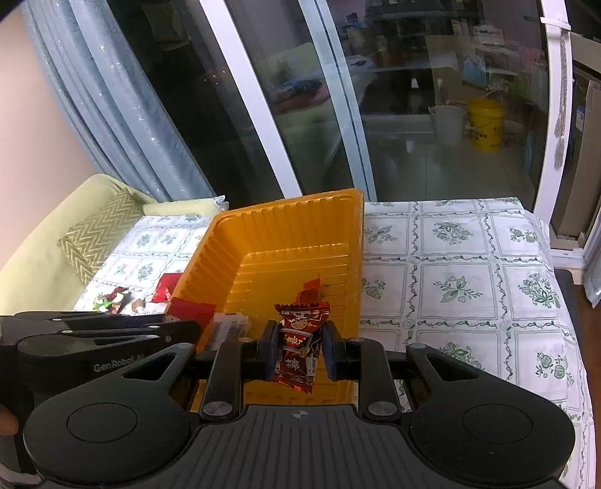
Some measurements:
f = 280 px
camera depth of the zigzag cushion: 0.942 m
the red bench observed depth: Not in the image
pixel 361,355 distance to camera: 0.085 m
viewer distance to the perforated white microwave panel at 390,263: Not in this picture
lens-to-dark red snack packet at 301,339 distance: 0.134 m
